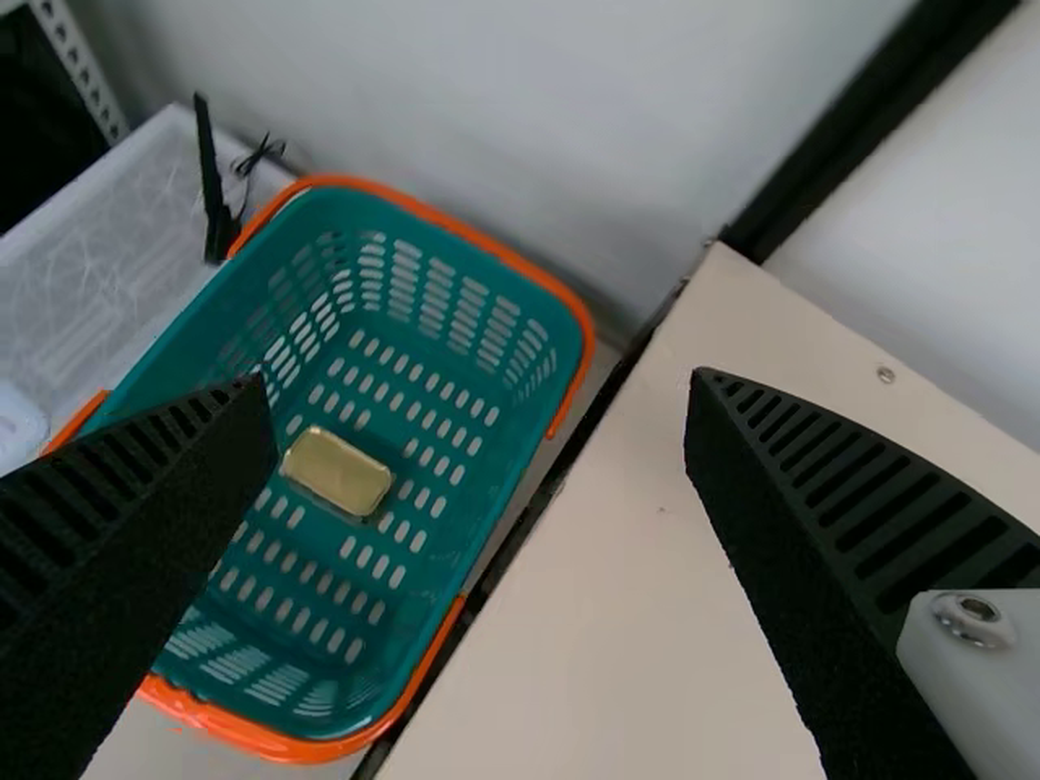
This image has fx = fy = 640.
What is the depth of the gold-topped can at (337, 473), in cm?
57.8
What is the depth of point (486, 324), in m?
0.586
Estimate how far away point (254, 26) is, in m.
0.687
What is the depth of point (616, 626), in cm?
39.2
